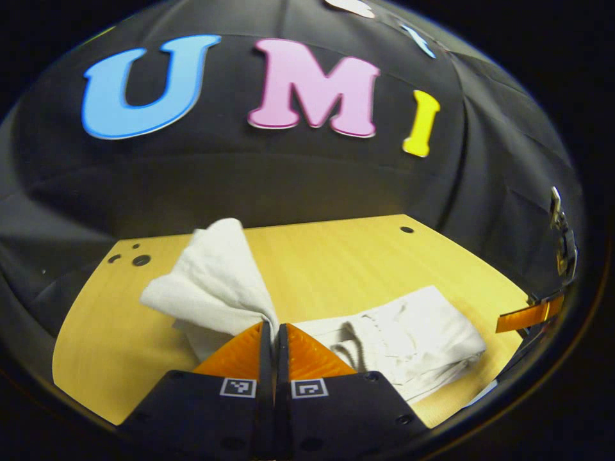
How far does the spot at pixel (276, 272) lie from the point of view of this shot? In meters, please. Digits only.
0.418
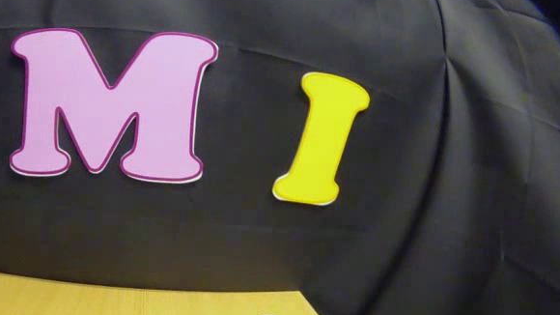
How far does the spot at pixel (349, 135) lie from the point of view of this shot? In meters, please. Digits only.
0.663
